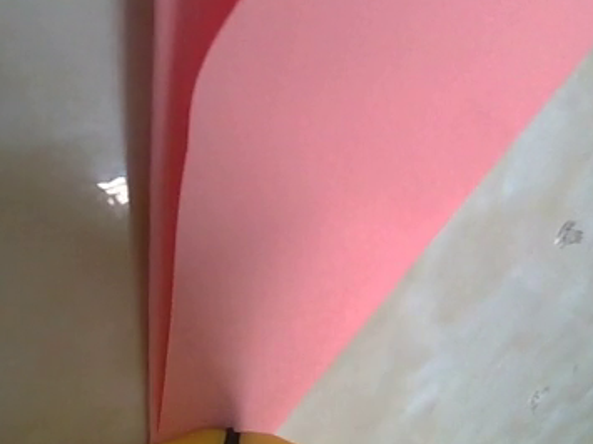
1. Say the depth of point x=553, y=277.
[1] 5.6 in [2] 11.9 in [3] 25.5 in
[1] 5.6 in
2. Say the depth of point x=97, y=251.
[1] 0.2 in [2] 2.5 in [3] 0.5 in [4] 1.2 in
[2] 2.5 in
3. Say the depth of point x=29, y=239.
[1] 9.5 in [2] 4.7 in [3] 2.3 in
[3] 2.3 in
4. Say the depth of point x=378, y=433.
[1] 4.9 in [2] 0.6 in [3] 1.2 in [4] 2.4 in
[1] 4.9 in
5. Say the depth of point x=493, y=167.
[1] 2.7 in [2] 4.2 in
[2] 4.2 in
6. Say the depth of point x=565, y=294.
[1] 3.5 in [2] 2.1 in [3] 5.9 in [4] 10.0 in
[3] 5.9 in
